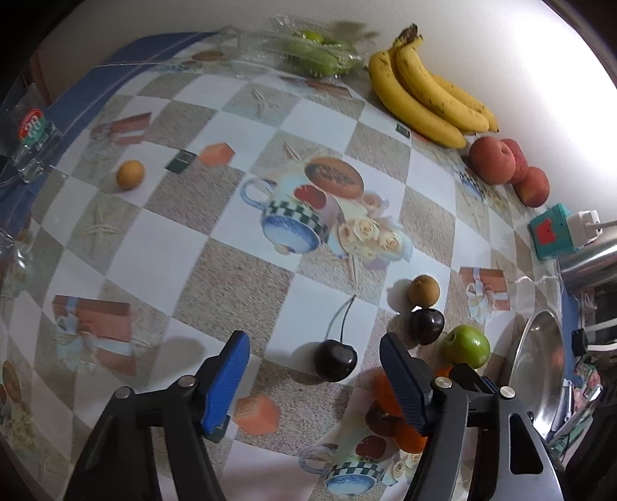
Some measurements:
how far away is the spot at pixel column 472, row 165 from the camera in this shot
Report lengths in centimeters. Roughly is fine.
27 cm
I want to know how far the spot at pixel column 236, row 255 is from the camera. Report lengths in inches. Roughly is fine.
6 in
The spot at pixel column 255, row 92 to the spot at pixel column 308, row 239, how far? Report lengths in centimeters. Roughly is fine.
19 cm
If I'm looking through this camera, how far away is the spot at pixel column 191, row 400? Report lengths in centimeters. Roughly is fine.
6 cm
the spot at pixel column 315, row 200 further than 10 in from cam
No
